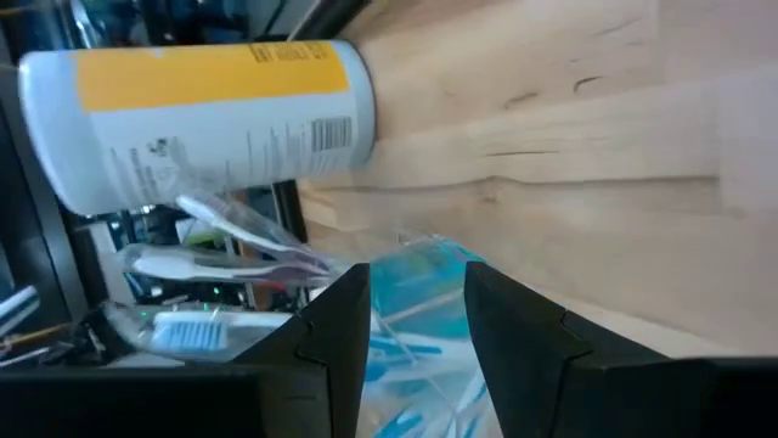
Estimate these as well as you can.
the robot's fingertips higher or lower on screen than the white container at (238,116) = Lower
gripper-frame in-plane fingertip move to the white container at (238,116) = Left: 10.9 cm and up: 2.6 cm
